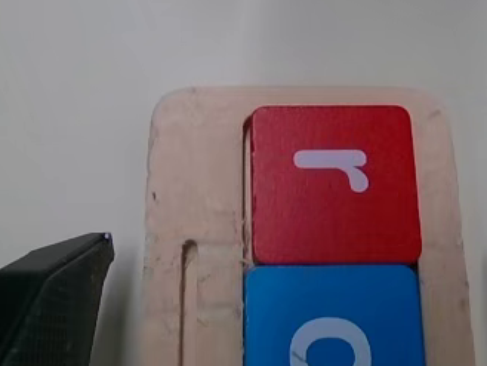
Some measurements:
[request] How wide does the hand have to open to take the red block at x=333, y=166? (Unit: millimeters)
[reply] I'd estimate 29 mm.
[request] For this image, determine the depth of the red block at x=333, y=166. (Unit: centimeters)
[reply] It's 10.5 cm away.
